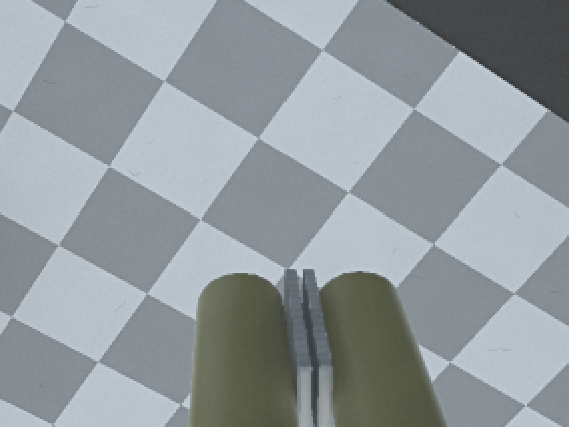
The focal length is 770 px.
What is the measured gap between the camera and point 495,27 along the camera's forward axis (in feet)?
0.670

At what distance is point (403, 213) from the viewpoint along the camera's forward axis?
0.753 ft

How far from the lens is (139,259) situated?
0.234m

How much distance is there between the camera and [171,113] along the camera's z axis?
21.2cm

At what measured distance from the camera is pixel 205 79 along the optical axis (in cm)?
20.7

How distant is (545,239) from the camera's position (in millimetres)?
235

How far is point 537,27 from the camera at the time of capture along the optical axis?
20.5 centimetres
